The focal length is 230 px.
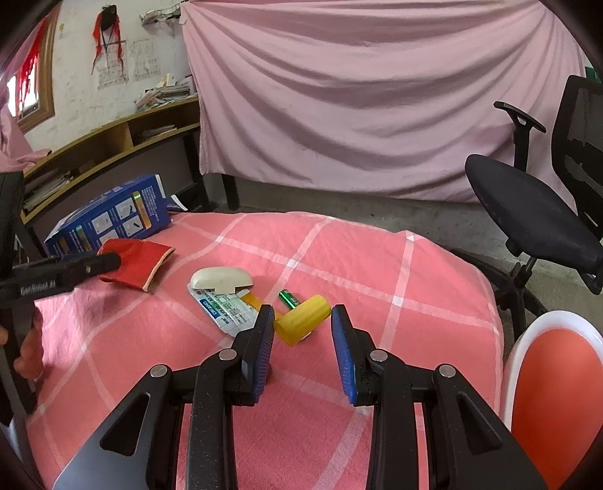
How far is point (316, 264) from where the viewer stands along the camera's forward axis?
223 millimetres

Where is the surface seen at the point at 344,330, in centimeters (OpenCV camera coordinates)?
(1.9, 3.3, 9.1)

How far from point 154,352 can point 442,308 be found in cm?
23.6

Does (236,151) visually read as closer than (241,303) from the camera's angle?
No

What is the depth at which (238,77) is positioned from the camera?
784mm

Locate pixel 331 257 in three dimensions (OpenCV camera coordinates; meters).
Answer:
(0.032, 0.005, 0.229)

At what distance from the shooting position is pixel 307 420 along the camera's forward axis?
0.106 m

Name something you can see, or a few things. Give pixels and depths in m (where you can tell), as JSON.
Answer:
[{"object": "black office chair", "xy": [528, 204]}, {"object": "green battery", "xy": [288, 298], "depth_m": 0.190}, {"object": "yellow roll", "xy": [302, 320], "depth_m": 0.114}, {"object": "printed packet", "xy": [226, 309], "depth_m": 0.173}, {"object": "cup", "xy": [140, 260], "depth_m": 0.199}, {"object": "white-rimmed orange bin", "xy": [554, 385]}]

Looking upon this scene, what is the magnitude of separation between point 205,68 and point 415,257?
118.6 centimetres

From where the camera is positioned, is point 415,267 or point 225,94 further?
point 225,94

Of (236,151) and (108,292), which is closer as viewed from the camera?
(108,292)

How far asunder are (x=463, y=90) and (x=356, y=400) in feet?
3.112

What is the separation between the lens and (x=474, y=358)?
125 mm

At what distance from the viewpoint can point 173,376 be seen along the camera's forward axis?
6.5 cm

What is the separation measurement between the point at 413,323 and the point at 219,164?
3.797 ft

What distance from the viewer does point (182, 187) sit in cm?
131.6

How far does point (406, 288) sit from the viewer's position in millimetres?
190

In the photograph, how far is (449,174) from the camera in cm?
70.2
